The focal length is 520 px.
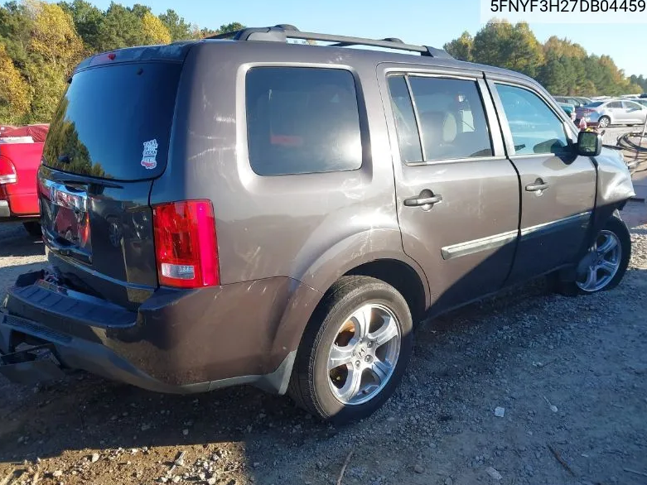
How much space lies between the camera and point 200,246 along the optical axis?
2153 millimetres

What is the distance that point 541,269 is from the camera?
4040 mm

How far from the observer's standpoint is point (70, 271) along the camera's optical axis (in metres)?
2.70

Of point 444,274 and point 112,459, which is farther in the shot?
point 444,274

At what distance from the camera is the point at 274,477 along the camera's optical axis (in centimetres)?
247

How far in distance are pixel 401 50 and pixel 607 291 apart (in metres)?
3.05

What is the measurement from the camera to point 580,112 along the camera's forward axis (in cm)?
2678

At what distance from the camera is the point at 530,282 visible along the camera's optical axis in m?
5.06

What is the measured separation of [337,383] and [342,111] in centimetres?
151

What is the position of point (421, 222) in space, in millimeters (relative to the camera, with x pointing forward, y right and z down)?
(2960, 557, -115)

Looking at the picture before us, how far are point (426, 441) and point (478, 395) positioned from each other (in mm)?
585

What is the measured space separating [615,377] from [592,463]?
38.5 inches

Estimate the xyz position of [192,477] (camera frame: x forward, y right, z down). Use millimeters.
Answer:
(2467, -621, 1115)

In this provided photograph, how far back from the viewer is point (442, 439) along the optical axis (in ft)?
8.99

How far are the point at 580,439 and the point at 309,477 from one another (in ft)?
4.73

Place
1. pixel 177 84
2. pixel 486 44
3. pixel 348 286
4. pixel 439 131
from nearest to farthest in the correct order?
pixel 177 84 → pixel 348 286 → pixel 439 131 → pixel 486 44

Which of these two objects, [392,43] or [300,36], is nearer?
[300,36]

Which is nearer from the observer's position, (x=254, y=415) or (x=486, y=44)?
(x=254, y=415)

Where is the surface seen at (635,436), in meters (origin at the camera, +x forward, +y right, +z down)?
(2.75, 1.66, 1.03)

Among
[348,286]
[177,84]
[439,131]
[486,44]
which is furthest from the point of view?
[486,44]

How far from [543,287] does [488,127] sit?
209 cm

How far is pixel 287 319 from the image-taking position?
7.96ft

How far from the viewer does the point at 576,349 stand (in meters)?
3.70
